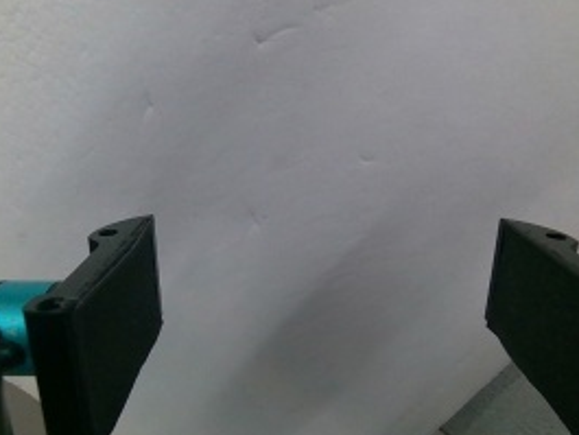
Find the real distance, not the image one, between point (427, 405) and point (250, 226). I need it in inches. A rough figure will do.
Looks like 3 in.
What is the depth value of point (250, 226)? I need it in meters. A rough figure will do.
I'd estimate 0.13 m.
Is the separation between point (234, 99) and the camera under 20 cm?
Yes
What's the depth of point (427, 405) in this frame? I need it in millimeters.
It's about 138 mm away.
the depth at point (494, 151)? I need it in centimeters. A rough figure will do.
Roughly 13 cm.
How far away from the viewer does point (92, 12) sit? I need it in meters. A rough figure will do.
0.12 m or so.
